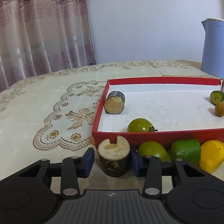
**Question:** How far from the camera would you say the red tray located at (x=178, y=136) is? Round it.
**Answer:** 15 cm

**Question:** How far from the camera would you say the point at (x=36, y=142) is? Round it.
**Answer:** 21 cm

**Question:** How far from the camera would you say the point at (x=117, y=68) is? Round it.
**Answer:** 50 cm

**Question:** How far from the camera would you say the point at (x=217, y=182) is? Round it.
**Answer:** 5 cm

